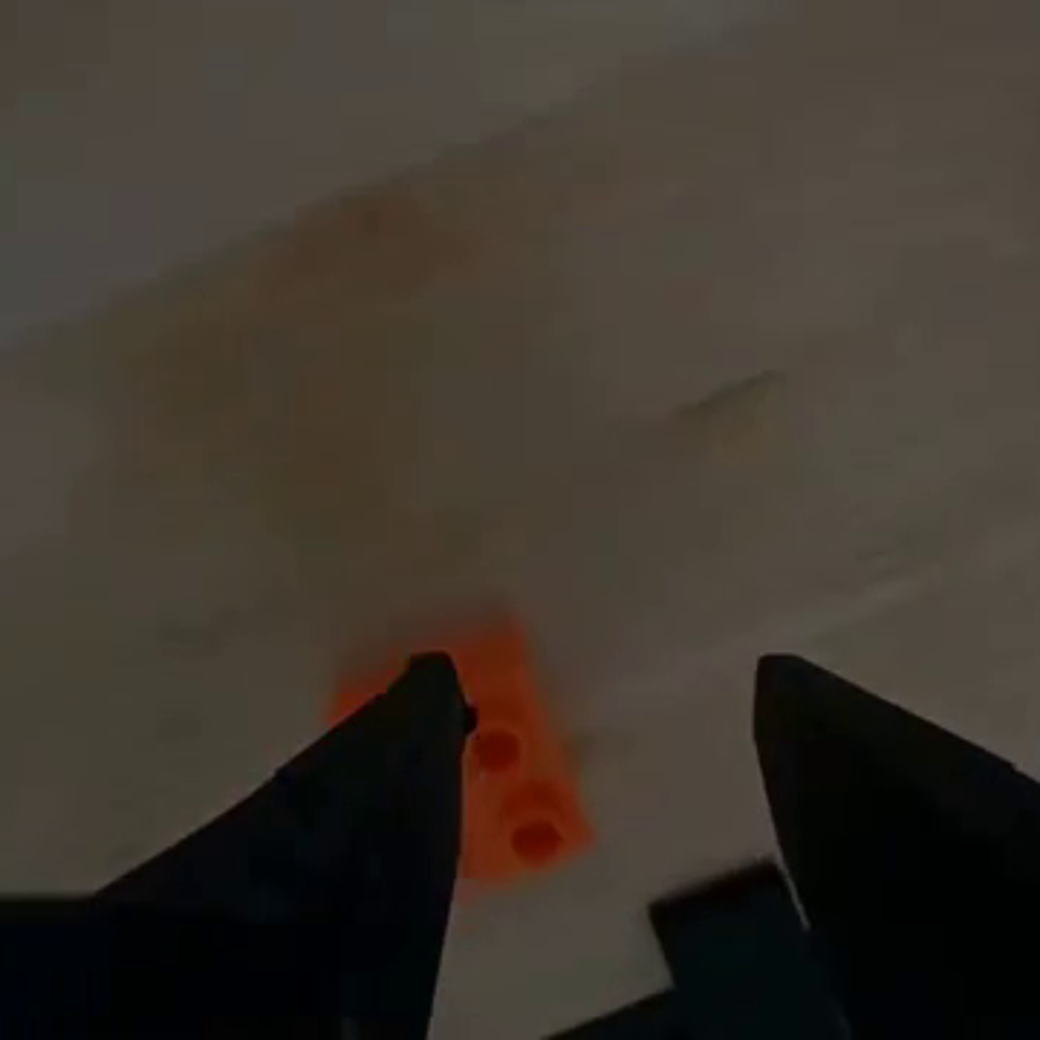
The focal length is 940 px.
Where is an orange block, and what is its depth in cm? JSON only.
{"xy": [530, 833], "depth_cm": 13.7}
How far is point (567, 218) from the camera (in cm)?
13.4
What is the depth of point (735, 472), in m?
0.15
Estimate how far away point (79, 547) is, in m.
0.14
